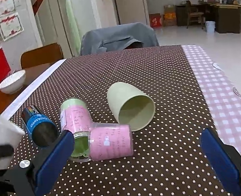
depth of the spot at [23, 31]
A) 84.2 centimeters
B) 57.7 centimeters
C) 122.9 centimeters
C) 122.9 centimeters
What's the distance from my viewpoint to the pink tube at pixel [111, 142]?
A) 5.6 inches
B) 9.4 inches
B) 9.4 inches
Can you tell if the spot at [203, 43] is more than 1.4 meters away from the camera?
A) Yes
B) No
A) Yes
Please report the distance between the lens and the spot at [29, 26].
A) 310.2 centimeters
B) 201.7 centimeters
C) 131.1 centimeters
C) 131.1 centimeters
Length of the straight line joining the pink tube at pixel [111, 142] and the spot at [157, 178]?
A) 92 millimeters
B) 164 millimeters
A) 92 millimeters
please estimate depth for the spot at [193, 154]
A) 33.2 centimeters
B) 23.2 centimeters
B) 23.2 centimeters
